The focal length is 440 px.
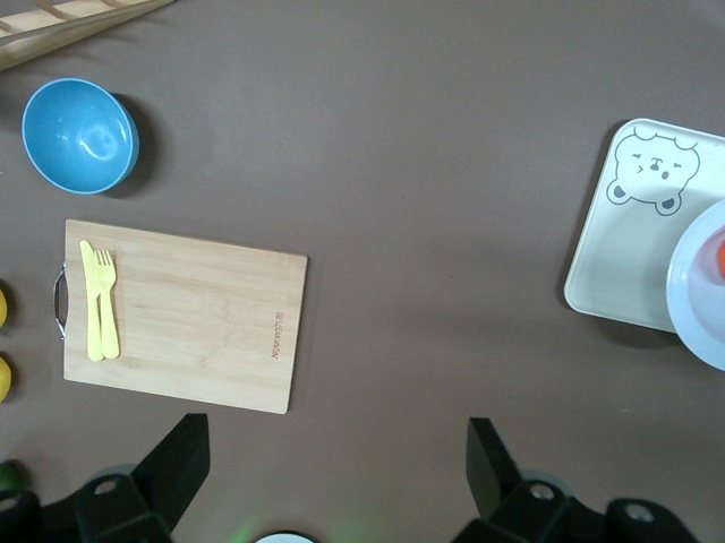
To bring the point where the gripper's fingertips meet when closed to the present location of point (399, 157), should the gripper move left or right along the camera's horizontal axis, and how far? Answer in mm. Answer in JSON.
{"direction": "right", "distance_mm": 54}

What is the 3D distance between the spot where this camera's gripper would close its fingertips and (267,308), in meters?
0.466

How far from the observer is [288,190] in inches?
23.26

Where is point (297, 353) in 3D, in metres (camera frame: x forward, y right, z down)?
(0.638, -0.100, 0.112)

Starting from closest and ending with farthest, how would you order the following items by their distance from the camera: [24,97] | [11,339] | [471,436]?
[471,436], [24,97], [11,339]

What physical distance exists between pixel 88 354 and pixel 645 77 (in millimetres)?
847

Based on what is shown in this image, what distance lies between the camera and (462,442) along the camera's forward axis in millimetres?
666

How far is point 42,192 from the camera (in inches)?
23.36

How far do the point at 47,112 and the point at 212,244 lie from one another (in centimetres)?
24.9

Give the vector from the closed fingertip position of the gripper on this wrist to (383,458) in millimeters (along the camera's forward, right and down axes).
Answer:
(509, 37, 219)

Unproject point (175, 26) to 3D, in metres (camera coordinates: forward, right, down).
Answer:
(0.550, -0.241, -0.316)

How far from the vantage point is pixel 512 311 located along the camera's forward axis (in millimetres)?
623

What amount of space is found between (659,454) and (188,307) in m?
0.735

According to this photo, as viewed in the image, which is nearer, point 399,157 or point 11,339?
point 399,157

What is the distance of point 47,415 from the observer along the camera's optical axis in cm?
66.3

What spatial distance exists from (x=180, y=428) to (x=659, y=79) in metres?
0.677

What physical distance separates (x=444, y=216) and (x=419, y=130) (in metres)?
0.118

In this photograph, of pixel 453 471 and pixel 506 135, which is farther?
pixel 453 471

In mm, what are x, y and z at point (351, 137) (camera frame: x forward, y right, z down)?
(577, -19, -183)

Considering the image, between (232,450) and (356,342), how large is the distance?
26.1cm

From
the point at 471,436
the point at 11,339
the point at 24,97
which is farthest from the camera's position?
the point at 11,339

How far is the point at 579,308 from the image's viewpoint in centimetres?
61.4

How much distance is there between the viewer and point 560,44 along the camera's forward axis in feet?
1.810

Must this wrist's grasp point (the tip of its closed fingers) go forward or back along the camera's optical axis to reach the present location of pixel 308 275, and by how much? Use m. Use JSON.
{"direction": "forward", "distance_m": 0.450}

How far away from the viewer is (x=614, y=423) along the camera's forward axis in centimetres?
65.5

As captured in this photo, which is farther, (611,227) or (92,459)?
(92,459)

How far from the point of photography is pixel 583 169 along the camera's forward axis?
1.912ft
